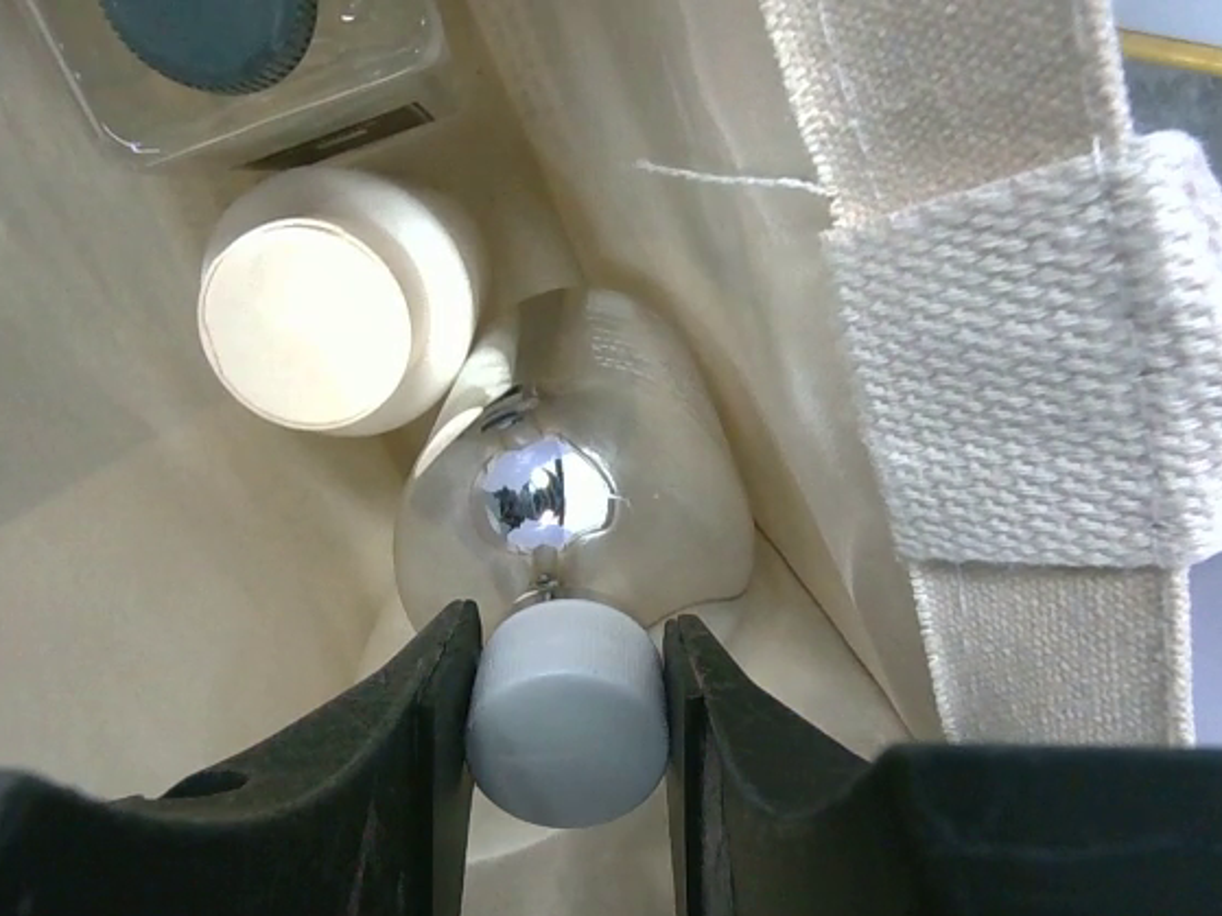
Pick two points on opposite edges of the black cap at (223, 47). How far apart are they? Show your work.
True size ≈ 3.1 cm
Endpoints: (127, 47), (307, 47)
Apparent size = 307 - 127 = 180 px
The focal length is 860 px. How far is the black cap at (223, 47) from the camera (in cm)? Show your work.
Depth = focal length × true size / apparent size = 860 × 3.1 / 180 = 14.8 cm
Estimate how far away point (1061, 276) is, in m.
0.067
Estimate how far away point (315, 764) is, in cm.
7.7
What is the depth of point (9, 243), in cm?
19.7
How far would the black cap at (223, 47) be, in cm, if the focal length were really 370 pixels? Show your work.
Depth = focal length × true size / apparent size = 370 × 3.1 / 180 = 6.4 cm
